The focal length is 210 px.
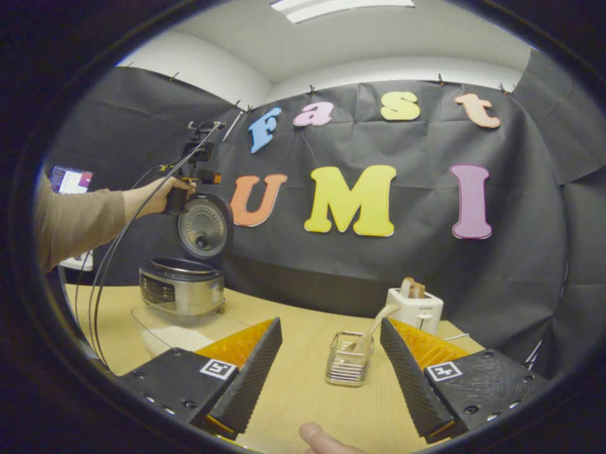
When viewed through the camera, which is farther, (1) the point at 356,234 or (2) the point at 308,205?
(2) the point at 308,205

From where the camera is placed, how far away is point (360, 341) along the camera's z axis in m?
0.301

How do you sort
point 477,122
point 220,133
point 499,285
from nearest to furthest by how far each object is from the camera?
point 499,285 → point 477,122 → point 220,133

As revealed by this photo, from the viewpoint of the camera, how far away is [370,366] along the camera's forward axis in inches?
12.42

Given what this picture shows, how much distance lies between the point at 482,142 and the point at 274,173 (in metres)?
0.982

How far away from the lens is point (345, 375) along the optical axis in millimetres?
257

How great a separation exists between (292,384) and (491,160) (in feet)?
3.245

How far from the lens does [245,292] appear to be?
35.19 inches

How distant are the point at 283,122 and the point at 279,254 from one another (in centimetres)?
91.4

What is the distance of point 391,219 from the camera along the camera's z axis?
68.2 centimetres

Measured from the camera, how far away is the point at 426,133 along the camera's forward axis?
0.698 meters

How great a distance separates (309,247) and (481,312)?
2.382 ft

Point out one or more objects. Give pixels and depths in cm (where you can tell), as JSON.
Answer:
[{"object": "pale wooden table", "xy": [308, 384], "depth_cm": 25.1}, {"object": "clear container", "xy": [172, 333]}, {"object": "small wire chopstick holder", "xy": [348, 360]}, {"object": "white toaster", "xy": [416, 307], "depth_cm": 39.3}, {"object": "pale wooden spoon", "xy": [376, 326]}]

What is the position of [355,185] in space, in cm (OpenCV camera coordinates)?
(20.3, -19.1, 78.3)

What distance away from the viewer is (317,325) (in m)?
0.572

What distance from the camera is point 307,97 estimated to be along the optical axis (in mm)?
1142

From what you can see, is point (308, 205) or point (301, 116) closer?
point (308, 205)

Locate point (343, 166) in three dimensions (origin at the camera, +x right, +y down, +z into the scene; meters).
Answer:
(0.166, -0.294, 0.836)
